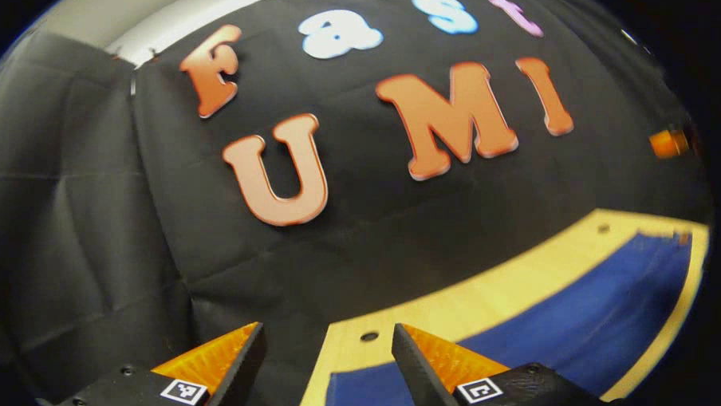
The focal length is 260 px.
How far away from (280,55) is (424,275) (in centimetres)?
63.8

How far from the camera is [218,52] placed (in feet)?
1.585

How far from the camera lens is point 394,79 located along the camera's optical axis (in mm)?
468

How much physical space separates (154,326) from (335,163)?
59.8 centimetres

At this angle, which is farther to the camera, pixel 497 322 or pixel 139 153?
pixel 139 153

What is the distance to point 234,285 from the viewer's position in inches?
19.90

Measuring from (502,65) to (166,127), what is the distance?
34.15 inches

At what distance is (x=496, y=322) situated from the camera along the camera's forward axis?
30.6cm

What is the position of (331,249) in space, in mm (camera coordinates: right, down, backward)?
(-57, 104, -497)

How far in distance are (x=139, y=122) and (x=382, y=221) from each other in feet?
2.451

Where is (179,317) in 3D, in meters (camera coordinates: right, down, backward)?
(-0.444, 0.322, -0.456)

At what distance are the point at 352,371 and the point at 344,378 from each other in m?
0.020

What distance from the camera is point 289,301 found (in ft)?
1.656

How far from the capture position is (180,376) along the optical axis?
0.057 m

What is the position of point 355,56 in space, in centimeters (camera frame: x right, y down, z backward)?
(0.1, -36.2, -47.0)

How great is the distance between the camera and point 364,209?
48.9 cm

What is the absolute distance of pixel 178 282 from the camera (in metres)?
0.499

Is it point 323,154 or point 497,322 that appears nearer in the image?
point 497,322

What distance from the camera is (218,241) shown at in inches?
19.91

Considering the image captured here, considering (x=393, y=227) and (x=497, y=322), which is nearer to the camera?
(x=497, y=322)

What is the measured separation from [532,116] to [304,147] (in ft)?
1.733
